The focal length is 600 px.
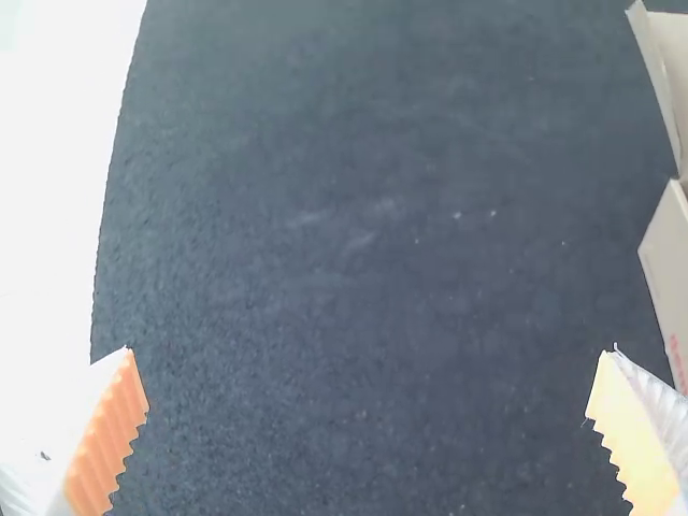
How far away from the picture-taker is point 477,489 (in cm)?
32.9

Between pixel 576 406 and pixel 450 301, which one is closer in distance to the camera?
pixel 576 406

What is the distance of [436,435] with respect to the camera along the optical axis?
1.143ft

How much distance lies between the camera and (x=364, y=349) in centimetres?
38.0

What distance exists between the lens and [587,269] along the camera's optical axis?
0.39m

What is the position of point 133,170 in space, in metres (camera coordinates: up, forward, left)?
(0.087, 0.481, 0.209)

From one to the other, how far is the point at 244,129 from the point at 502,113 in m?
0.22

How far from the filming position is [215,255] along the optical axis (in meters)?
0.43

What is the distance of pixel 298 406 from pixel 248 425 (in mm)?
35

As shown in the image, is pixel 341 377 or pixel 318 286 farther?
pixel 318 286

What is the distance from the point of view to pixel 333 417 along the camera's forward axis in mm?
361

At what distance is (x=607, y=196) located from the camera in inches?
16.49

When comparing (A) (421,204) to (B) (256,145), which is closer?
(A) (421,204)

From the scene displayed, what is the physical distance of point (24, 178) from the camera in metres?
0.51

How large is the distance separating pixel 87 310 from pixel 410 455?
0.907ft

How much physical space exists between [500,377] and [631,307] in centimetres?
10.7

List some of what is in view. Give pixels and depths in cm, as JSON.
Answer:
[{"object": "box", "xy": [664, 214], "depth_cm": 34.0}]

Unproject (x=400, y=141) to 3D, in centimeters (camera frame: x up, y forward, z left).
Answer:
(10.0, 46.1, -2.3)
